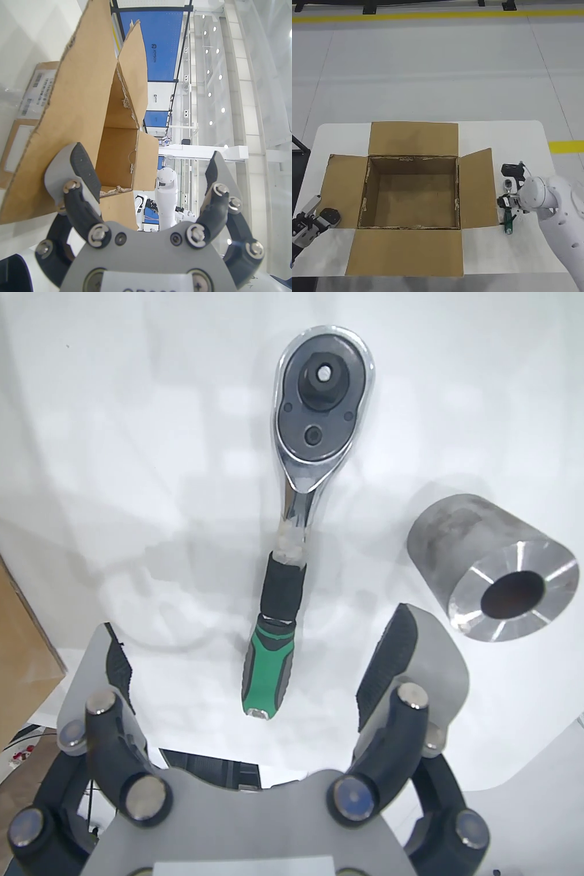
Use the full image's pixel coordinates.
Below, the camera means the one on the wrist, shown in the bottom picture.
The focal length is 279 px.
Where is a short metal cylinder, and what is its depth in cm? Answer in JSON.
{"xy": [494, 570], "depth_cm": 8.1}
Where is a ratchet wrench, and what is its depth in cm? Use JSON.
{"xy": [300, 481], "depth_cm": 10.4}
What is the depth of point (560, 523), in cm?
11.2
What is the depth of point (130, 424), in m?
0.117
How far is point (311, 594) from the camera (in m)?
0.152
